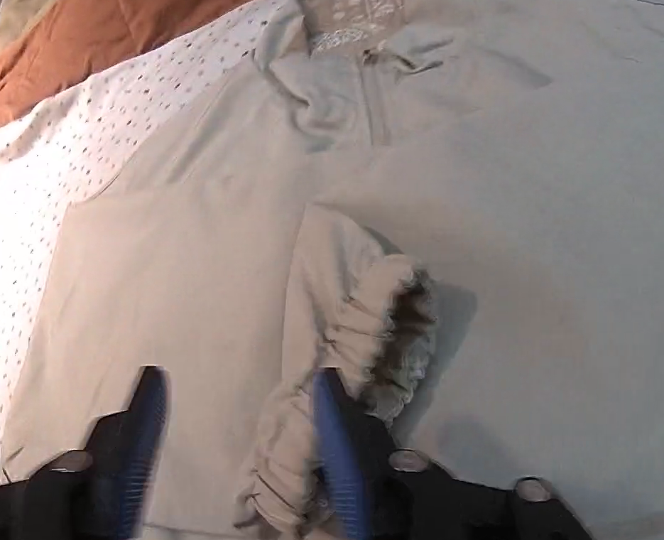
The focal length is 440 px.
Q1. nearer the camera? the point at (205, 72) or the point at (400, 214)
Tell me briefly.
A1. The point at (400, 214), by the look of it.

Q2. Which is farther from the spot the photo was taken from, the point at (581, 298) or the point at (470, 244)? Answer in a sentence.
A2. I think the point at (470, 244).

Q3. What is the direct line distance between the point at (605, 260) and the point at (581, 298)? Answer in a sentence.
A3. It comes to 2.0 centimetres.

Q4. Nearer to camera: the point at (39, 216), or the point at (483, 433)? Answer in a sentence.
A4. The closer one is the point at (483, 433).

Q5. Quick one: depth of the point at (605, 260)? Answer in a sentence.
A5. I'd estimate 15.8 centimetres.

